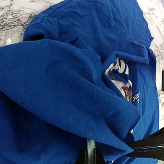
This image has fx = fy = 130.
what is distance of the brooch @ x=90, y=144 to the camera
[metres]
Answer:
~0.087 metres
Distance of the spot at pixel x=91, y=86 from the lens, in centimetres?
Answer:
~9.5 centimetres
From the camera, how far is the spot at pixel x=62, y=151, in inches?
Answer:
~5.2 inches
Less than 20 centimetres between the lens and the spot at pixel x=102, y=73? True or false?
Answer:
True
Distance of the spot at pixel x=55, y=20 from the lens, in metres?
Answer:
~0.155 metres
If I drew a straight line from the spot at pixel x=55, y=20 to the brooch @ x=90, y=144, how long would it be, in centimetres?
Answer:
~15.0 centimetres
